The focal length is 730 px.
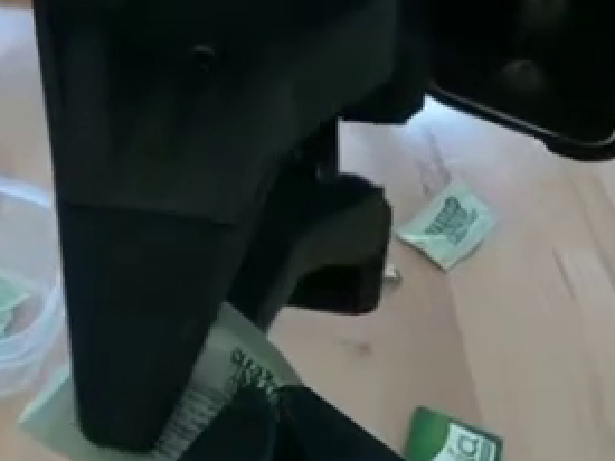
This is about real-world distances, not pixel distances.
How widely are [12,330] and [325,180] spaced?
0.206m

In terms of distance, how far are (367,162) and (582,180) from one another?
0.453 feet

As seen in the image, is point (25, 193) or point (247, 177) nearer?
point (247, 177)

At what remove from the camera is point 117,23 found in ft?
0.379

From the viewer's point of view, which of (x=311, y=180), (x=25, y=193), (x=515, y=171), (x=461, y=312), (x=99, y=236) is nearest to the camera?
(x=99, y=236)

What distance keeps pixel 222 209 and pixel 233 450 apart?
40 millimetres

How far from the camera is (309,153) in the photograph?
162mm

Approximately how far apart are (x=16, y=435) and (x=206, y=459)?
0.227 meters

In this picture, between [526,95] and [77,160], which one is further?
[526,95]

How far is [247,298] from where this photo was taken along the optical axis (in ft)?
0.445

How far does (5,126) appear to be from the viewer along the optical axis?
40.1 centimetres

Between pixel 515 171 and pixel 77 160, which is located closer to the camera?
pixel 77 160

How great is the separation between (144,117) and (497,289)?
1.027 ft

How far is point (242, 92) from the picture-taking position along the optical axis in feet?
0.367

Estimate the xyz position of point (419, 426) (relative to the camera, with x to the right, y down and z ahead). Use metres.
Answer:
(0.047, 0.085, 0.322)

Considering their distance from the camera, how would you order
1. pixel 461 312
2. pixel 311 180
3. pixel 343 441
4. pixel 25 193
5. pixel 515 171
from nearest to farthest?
pixel 343 441, pixel 311 180, pixel 25 193, pixel 461 312, pixel 515 171

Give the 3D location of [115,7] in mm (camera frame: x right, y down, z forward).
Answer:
(-31, -35, 115)

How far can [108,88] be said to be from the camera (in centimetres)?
11.3

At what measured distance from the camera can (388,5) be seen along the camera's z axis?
0.378 feet

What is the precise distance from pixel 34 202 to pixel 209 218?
0.242 metres

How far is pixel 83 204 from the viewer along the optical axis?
10.9 cm

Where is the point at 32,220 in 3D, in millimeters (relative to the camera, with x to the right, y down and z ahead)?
(-129, -5, 325)

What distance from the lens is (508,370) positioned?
1.174ft
